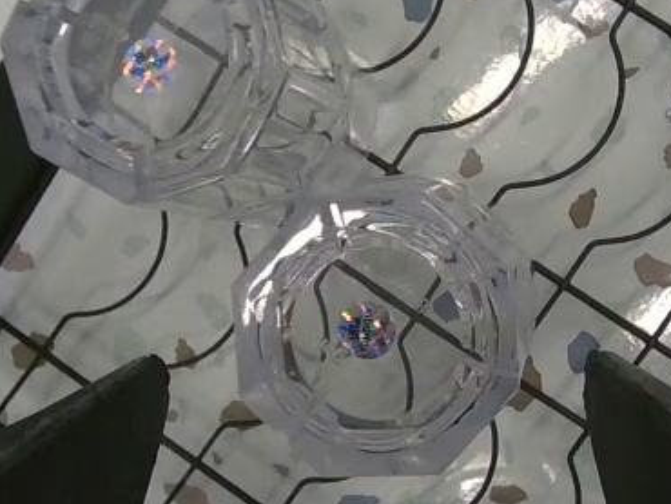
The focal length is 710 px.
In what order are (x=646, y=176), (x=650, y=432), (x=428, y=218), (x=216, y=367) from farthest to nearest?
(x=216, y=367) > (x=646, y=176) > (x=428, y=218) > (x=650, y=432)

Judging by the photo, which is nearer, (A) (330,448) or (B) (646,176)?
(A) (330,448)

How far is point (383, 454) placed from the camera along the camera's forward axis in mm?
161

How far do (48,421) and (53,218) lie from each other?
7.86 inches

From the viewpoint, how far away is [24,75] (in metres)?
0.170

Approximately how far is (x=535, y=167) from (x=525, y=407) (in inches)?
3.53

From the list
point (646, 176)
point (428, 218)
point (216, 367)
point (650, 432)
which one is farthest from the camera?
point (216, 367)

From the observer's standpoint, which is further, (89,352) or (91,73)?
(89,352)

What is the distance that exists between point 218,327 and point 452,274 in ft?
0.487

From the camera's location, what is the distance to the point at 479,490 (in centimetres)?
26.5

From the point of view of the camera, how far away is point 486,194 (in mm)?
260

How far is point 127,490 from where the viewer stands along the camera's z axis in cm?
13.2

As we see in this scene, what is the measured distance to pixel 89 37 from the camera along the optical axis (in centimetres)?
16.7

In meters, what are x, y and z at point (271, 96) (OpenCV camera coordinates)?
(-0.014, -0.035, 0.164)

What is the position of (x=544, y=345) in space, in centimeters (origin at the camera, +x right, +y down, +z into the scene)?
(7.8, 3.5, 25.6)

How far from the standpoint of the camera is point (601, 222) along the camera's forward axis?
0.251m

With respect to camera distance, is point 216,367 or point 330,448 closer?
point 330,448

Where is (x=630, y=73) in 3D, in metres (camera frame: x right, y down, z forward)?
(0.108, -0.065, 0.247)

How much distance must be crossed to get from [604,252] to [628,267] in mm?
10

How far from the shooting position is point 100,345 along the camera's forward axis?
0.293m

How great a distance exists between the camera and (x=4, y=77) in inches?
8.61

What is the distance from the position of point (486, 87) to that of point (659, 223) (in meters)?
0.080
